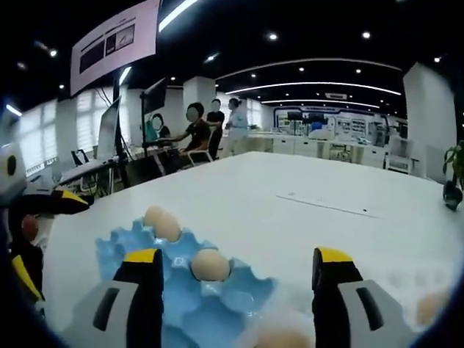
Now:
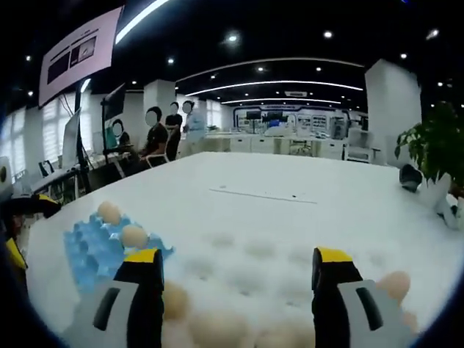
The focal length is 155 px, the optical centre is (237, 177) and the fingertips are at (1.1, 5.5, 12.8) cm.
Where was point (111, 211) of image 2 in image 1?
[164, 220]
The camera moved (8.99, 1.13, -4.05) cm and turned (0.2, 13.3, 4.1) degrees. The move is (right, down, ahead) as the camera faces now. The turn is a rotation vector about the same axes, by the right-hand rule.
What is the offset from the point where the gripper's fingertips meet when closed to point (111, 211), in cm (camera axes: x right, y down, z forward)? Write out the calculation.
In image 1: (164, 220)
Lens distortion: too large to triangulate
Depth by eye ≈ 20.8 cm
Right of the camera ≈ -22.9 cm
Down from the camera ≈ 6.0 cm
From the fingertips = (right, down, depth) - fingertips = (-22.9, 6.0, 20.8) - (1.1, 5.5, 12.8) = (-24.0, 0.5, 8.0) cm
Between the fingers? no
